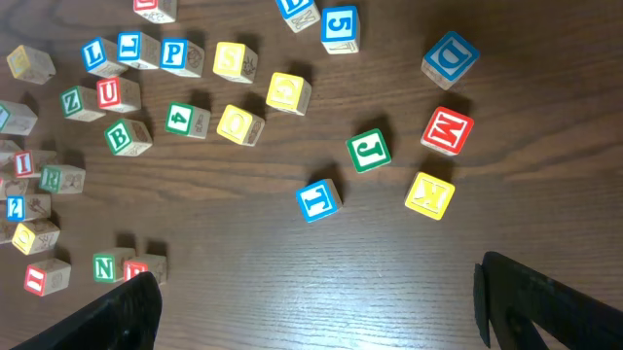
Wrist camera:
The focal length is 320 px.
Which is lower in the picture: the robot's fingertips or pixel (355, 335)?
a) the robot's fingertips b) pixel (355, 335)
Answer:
b
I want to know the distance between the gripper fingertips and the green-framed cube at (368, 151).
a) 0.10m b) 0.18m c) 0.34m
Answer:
b
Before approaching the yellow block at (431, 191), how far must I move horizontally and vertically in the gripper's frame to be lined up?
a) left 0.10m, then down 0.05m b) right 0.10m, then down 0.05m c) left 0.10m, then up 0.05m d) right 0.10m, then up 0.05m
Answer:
b
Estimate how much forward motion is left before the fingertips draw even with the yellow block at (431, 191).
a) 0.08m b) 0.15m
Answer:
b
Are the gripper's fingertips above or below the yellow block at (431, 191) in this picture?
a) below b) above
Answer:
a
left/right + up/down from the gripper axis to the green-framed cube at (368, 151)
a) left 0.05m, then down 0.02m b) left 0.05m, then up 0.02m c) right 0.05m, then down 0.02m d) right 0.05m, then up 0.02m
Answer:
c
